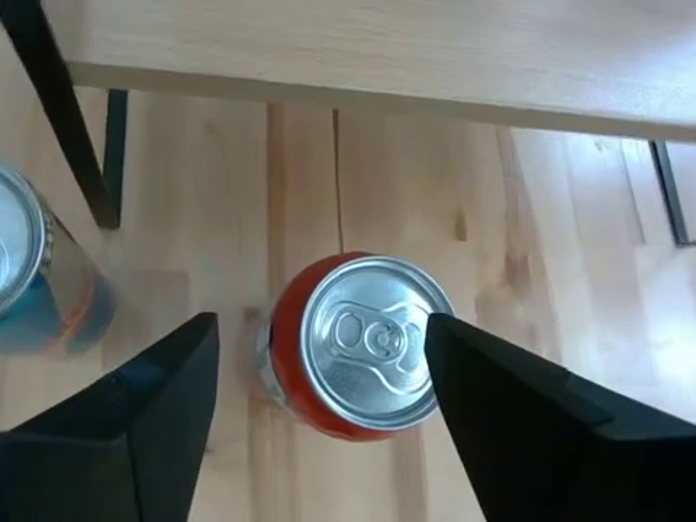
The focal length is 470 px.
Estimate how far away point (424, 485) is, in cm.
26.4
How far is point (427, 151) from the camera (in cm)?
31.9
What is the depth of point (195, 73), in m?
0.132
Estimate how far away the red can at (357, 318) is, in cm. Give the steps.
True size ≈ 6.0 cm
Edge pixels: (337, 437), (369, 253)
Apparent size = √((369 - 337)² + (437 - 253)²) = 187 px
Depth = focal length × true size / apparent size = 470 × 6.0 / 187 = 15.1 cm
